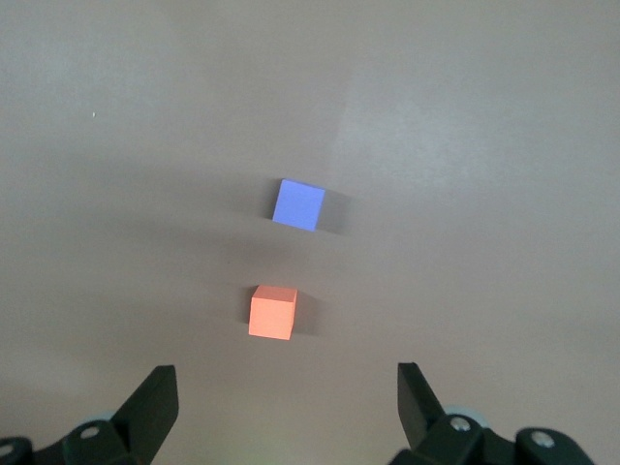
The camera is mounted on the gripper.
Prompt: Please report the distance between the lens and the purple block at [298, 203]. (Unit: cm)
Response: 52.4 cm

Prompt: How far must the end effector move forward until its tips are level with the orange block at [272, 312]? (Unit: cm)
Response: 38.4 cm

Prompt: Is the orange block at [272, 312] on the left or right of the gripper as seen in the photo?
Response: left

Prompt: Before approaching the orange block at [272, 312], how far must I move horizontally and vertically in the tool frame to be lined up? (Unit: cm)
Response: 4.4 cm left and 10.1 cm down

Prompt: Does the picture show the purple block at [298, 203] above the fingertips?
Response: yes

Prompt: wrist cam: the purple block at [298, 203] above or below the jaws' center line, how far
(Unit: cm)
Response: 5.9 cm up

